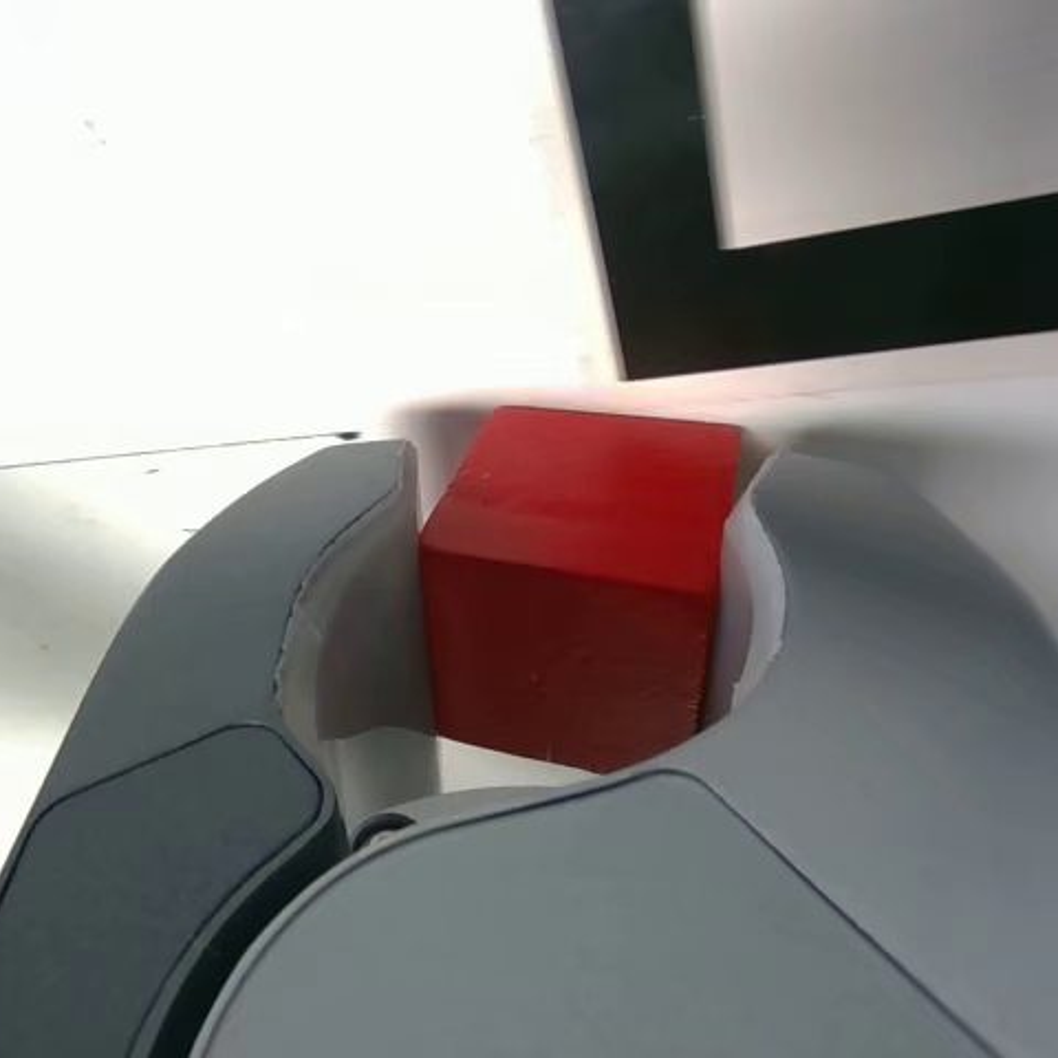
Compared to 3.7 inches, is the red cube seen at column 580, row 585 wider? nope
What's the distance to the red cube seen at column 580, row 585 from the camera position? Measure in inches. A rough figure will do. 4
